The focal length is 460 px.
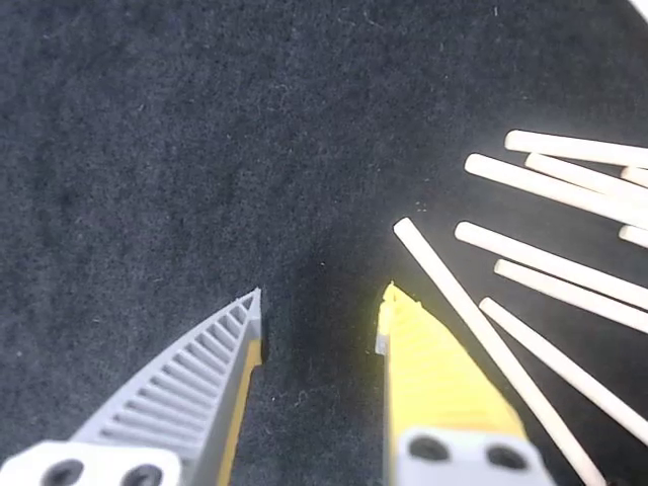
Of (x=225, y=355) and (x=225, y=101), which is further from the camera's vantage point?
(x=225, y=101)

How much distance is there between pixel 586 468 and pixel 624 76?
0.391ft

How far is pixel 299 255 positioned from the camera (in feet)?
0.46

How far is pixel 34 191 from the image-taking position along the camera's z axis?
139 mm

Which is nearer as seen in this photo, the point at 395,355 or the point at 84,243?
the point at 395,355

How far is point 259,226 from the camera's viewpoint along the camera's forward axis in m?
0.14

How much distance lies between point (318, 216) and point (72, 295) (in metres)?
0.08

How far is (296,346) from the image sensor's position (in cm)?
14.0

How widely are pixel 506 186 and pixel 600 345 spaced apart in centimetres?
5.6

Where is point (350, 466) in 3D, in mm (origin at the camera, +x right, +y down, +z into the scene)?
(12, 70, 142)

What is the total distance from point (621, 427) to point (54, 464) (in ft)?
0.51

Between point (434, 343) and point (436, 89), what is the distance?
2.97 inches

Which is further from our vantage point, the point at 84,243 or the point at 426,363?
the point at 84,243

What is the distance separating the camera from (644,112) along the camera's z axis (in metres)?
0.14

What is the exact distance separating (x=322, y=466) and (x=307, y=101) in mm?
111

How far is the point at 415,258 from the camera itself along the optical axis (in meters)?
0.14

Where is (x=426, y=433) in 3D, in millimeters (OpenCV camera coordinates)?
(19, 33, 78)

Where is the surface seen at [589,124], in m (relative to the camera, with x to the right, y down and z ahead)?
(0.082, -0.033, 0.137)

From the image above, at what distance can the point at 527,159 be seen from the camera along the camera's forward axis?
0.451 feet

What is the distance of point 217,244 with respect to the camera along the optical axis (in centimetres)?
13.9

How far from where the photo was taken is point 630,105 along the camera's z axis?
0.14 m
